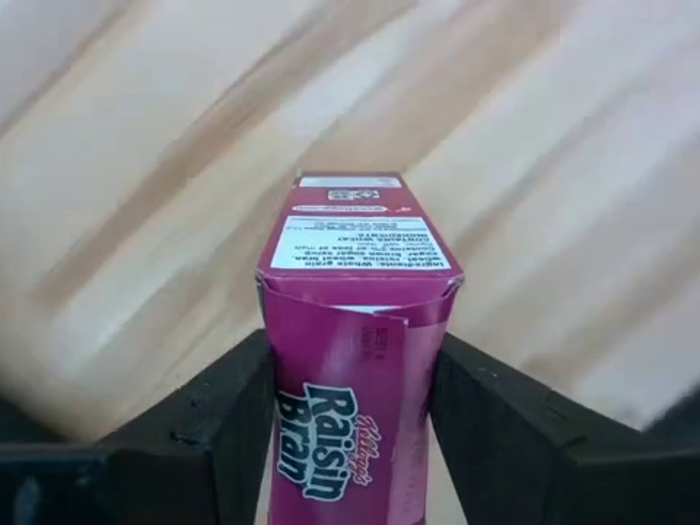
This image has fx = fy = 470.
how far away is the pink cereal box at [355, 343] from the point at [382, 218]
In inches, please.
Between the point at [382, 218] and the pink cereal box at [355, 343], the distance is 1.9 in.
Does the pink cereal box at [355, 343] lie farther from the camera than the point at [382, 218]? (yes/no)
no
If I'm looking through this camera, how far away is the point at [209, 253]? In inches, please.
The distance between the lens and the point at [209, 253] is 8.9 in.
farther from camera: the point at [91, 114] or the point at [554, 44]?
Of the pair the point at [91, 114] and the point at [554, 44], the one farther out is the point at [554, 44].
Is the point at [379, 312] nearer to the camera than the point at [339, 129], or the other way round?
In the depth comparison of the point at [339, 129] and the point at [379, 312], the closer one is the point at [379, 312].
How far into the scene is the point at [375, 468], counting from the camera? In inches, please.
Along the camera's viewing axis, the point at [375, 468] is 3.8 in out.
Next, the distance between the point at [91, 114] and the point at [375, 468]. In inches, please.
The estimated distance from the point at [375, 468] to the point at [91, 114] is 7.5 in.
